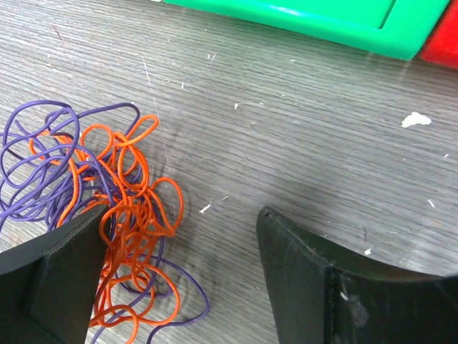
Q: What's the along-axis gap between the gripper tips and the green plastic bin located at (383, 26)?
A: 0.03 meters
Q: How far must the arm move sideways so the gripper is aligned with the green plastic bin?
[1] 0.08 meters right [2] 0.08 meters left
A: 1
